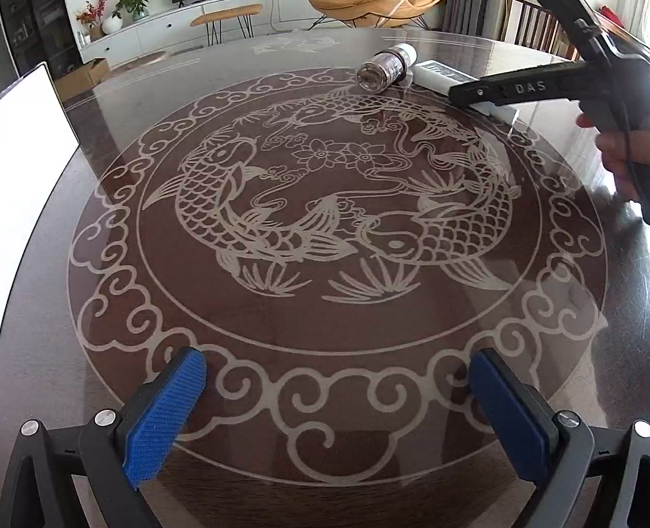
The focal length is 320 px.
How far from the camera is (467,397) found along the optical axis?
0.338 ft

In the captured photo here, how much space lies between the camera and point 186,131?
0.214 metres

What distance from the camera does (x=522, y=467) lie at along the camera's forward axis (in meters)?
0.060

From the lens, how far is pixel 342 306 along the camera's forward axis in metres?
0.127

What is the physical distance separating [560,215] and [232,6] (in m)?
2.709

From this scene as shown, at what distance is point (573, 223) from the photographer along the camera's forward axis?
6.01 inches

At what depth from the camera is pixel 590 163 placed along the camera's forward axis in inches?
7.65

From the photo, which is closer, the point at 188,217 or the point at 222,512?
the point at 222,512

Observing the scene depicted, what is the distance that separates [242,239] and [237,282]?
24 mm

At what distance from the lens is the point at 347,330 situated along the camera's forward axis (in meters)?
0.122

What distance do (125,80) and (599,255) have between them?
557 mm

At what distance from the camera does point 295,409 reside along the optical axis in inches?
4.10

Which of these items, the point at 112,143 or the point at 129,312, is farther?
the point at 112,143

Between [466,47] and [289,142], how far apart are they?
1.235 feet

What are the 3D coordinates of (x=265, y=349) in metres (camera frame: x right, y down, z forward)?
(-0.023, 0.033, 0.117)

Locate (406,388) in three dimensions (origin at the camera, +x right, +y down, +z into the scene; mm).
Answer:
(30, 46, 107)

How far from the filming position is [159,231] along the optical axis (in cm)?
15.4

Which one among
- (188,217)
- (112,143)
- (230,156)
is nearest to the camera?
(188,217)

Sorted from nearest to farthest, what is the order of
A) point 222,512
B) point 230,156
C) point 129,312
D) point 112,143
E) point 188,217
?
point 222,512, point 129,312, point 188,217, point 230,156, point 112,143

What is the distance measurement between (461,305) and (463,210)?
0.059 m

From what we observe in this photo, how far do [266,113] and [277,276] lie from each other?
0.491 ft

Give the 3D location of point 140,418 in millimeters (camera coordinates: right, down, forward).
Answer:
(-50, 42, 68)

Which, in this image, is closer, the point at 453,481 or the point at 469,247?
the point at 453,481
